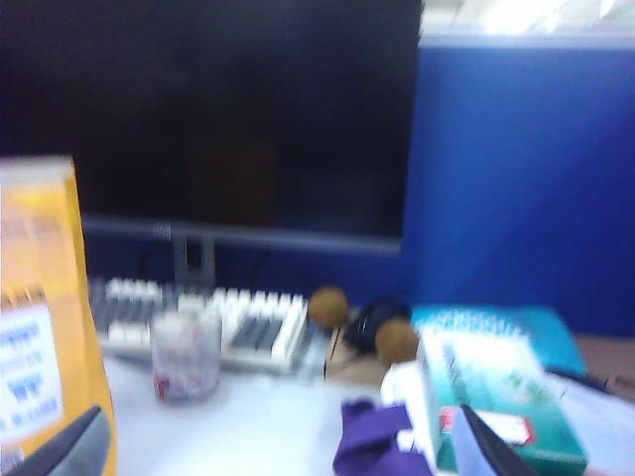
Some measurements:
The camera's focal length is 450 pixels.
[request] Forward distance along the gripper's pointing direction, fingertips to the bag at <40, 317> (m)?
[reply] Roughly 0.154 meters.
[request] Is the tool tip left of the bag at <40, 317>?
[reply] No.
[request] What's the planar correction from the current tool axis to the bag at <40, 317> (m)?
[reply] Left 0.175 meters / down 0.114 meters.
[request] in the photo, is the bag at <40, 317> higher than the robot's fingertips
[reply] Yes.
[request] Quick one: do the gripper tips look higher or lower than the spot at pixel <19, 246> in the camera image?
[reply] Lower.
